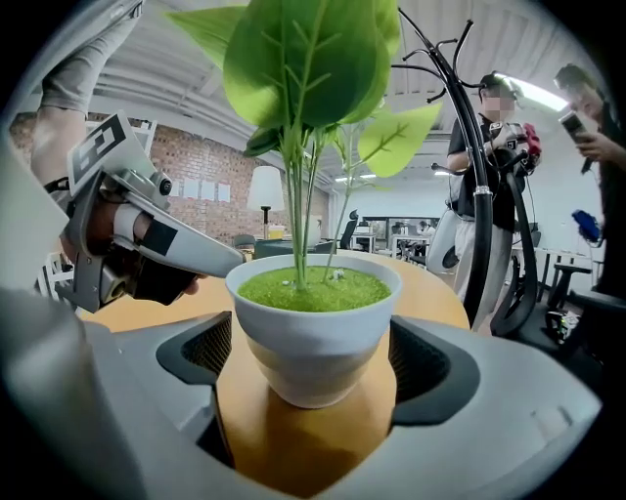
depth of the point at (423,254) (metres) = 2.78
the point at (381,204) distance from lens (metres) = 4.42
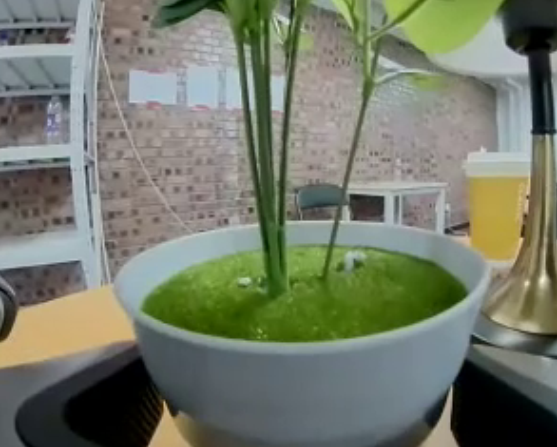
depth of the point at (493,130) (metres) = 3.83
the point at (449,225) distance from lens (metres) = 3.39
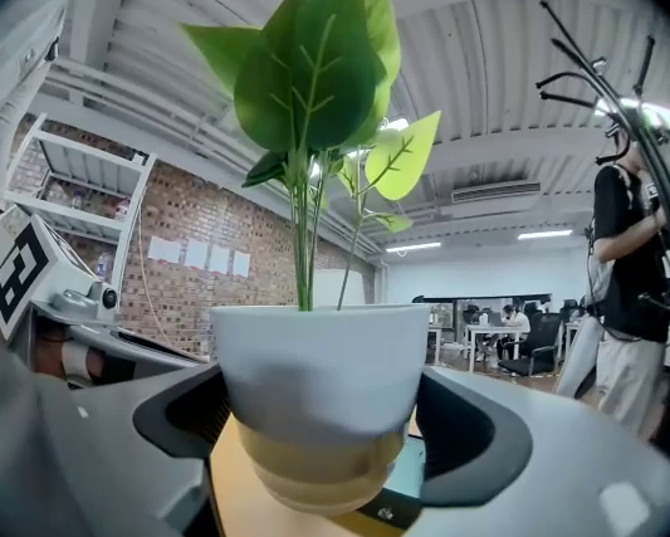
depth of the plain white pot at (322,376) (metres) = 0.07
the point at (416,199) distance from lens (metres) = 3.12
